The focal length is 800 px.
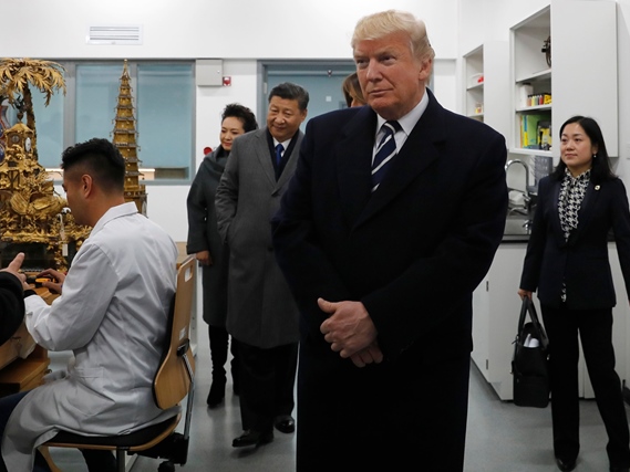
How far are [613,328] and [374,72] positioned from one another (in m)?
2.88

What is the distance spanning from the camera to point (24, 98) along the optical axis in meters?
3.58

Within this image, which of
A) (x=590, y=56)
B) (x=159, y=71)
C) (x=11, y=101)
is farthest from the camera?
(x=159, y=71)

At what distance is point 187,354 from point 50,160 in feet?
24.7

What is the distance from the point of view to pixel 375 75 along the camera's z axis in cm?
164

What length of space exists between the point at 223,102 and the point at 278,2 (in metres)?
1.27

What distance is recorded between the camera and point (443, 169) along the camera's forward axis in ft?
5.38

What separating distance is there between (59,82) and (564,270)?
237cm

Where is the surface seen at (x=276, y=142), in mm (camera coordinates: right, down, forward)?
(-164, -398, 3367)

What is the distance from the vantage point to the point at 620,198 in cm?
321

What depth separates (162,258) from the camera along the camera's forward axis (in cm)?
234

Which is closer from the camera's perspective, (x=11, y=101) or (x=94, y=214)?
(x=94, y=214)

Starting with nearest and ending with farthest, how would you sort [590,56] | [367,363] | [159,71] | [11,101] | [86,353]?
[367,363] → [86,353] → [11,101] → [590,56] → [159,71]

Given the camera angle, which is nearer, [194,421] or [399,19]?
[399,19]

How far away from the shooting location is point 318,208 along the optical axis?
1.70 meters

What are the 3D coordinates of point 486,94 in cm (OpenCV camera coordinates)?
(145, -120, 675)

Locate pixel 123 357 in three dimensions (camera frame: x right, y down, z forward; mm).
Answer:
(-535, 340, 2216)

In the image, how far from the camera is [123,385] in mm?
2216

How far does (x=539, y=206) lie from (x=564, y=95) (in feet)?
4.42

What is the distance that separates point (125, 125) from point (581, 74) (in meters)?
2.51

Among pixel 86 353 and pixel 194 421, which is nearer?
pixel 86 353

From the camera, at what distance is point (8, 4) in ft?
29.1

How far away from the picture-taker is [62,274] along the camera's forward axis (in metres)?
2.64
